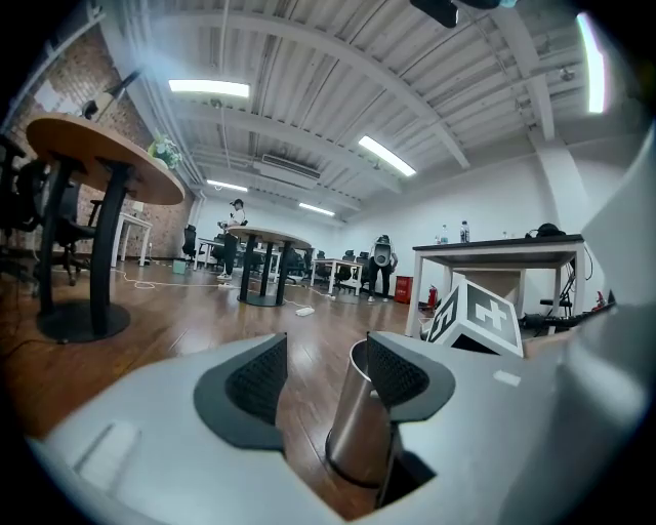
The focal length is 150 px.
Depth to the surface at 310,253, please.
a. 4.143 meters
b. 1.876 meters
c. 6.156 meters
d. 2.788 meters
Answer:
c
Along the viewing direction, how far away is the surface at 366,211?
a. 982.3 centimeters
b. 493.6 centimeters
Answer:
b
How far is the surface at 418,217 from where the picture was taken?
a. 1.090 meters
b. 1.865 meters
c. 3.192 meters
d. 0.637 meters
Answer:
c
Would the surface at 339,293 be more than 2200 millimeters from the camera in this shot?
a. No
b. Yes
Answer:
b
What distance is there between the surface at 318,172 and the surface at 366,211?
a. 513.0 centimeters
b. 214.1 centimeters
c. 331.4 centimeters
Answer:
b
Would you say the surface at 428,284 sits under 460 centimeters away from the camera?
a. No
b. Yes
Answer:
b
